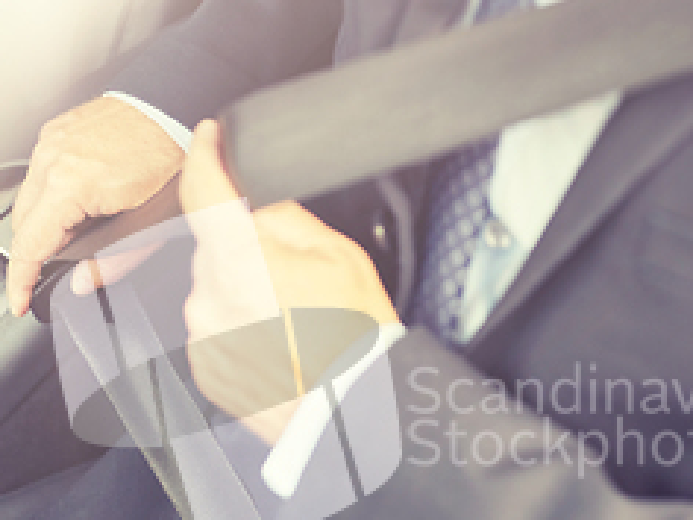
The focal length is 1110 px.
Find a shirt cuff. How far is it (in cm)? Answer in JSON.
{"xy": [318, 421], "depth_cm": 47.1}
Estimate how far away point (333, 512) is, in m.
0.46
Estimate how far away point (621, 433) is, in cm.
46.4
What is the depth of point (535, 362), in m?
0.47
